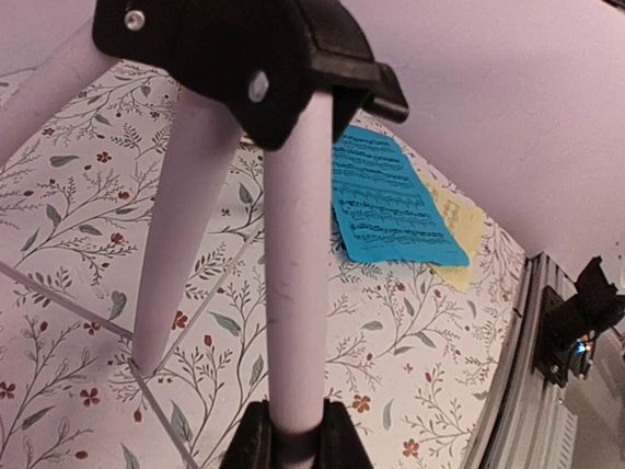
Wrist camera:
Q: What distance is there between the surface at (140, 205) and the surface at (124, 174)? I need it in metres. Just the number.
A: 0.046
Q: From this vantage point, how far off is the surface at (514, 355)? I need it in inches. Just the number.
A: 16.7
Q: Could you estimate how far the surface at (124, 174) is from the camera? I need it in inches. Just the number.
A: 13.6
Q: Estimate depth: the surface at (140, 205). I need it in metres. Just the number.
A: 0.331
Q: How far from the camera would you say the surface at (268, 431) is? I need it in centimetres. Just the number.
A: 7.5
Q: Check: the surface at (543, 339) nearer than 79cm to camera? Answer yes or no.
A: Yes
